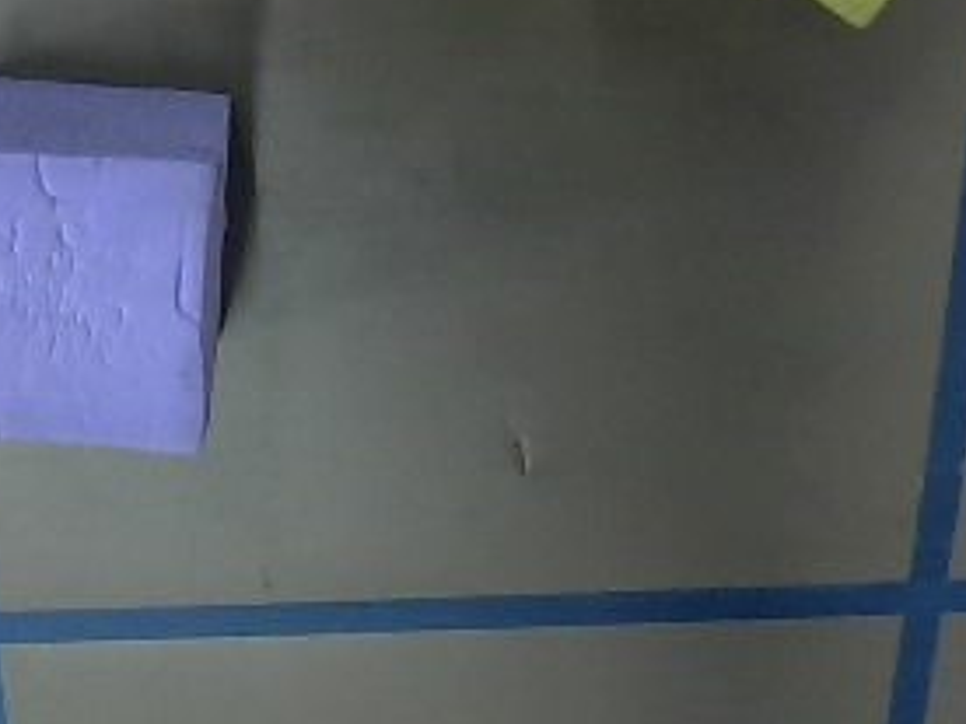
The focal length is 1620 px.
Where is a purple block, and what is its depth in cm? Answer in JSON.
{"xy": [71, 194], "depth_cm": 30.6}
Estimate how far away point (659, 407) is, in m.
0.387
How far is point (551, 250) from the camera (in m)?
0.372
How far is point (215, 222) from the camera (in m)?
0.318
